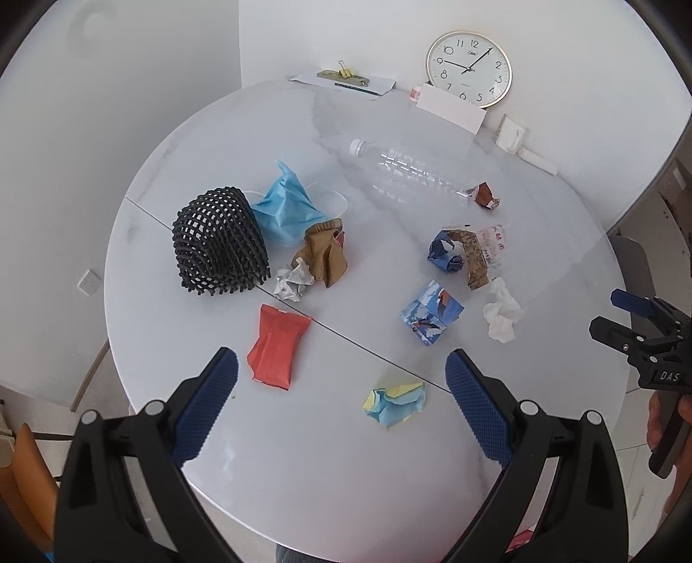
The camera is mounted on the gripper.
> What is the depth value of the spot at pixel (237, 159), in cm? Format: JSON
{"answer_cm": 42.4}
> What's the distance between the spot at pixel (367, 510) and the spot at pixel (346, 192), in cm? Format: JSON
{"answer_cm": 43.0}
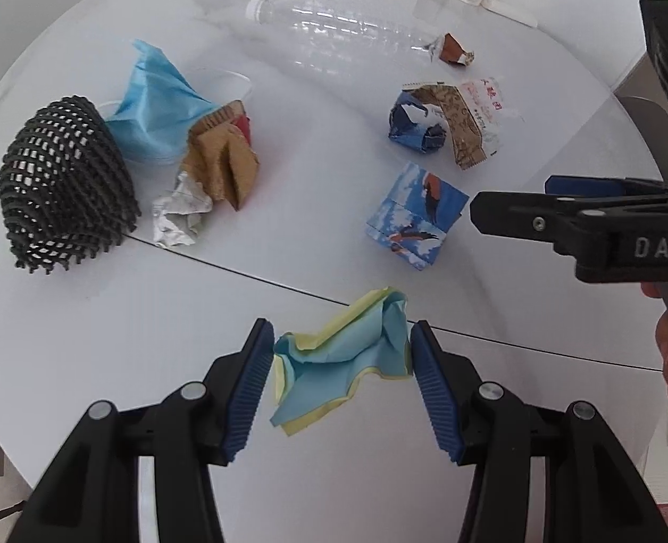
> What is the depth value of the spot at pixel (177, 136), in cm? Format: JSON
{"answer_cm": 21.5}
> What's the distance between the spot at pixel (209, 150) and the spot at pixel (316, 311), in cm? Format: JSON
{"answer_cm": 13.9}
